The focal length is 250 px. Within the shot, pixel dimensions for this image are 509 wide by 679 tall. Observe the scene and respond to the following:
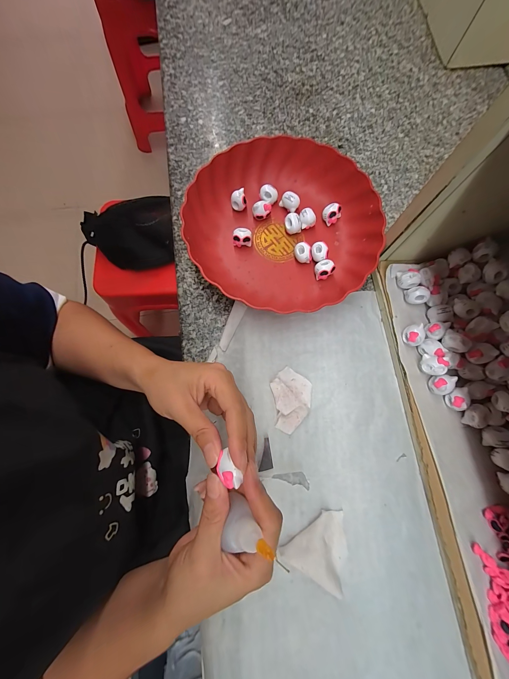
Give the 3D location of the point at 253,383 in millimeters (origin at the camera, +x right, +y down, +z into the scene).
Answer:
(-1, 53, 296)

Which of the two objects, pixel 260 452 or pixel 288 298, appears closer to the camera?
pixel 260 452

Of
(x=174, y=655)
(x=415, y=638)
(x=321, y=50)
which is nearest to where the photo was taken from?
(x=415, y=638)

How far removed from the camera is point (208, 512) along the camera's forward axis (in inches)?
6.55

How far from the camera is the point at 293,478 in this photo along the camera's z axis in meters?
0.275

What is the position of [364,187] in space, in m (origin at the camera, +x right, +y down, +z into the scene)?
(0.144, -0.199, 0.321)

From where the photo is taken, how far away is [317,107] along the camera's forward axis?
0.412m

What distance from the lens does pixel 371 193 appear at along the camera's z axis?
12.31 inches

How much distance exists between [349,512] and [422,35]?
2.674ft

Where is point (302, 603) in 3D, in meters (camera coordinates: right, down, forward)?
(0.048, 0.266, 0.248)

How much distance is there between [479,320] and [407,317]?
68 mm

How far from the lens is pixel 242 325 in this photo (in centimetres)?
31.5

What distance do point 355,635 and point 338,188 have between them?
0.515 metres

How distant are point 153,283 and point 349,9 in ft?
2.219

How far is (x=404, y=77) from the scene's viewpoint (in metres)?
0.432

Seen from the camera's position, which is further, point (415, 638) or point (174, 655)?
point (174, 655)

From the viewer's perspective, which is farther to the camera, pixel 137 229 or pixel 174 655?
pixel 174 655

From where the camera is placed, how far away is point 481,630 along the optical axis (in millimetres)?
231

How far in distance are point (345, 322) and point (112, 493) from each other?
313 mm

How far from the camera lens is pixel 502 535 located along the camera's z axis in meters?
0.250

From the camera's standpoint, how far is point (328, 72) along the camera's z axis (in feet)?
1.426

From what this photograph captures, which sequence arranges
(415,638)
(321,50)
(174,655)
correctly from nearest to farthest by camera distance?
(415,638)
(321,50)
(174,655)

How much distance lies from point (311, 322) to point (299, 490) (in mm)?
196
